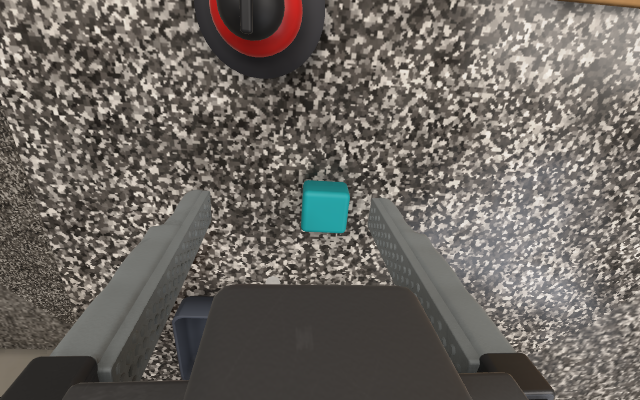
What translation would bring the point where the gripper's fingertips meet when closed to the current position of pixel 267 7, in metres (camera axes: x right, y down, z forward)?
(-0.012, -0.099, -0.008)

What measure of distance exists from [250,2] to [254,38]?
2.0 cm

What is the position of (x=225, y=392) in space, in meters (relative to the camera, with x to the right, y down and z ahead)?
(-0.010, 0.020, 0.033)

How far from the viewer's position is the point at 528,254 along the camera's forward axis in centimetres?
29.7

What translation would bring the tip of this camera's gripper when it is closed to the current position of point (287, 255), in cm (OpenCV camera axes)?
(-1.5, 4.5, 12.1)

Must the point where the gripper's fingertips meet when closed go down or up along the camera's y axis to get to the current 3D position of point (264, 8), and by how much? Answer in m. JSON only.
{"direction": "up", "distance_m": 0.099}

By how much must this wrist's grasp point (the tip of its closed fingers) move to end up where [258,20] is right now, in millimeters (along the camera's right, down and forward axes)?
(-16, -94, -6)

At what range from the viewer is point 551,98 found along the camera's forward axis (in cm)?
23.6

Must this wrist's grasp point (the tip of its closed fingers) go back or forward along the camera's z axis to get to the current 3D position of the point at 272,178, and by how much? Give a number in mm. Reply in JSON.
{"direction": "forward", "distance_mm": 88}

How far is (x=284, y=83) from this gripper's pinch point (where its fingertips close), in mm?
103

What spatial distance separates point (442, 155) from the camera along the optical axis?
25.3 centimetres

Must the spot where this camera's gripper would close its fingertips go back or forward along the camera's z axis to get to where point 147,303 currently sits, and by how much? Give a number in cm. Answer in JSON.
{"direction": "back", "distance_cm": 8.0}

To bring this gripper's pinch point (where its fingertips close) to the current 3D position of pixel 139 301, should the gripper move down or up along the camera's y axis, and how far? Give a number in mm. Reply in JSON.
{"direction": "down", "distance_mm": 23}

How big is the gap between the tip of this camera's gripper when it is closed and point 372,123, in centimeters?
10.8

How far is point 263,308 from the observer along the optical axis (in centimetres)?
4.4

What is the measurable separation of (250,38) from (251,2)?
2.0 centimetres

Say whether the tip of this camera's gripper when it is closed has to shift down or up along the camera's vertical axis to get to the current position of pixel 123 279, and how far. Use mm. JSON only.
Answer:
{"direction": "down", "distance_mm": 19}

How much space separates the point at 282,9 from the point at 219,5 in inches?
1.23

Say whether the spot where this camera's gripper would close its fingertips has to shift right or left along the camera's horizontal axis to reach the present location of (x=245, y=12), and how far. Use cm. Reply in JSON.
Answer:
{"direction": "left", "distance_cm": 2.1}

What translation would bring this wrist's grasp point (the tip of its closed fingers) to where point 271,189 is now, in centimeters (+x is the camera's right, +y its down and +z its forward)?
(-2.5, -1.3, 9.3)
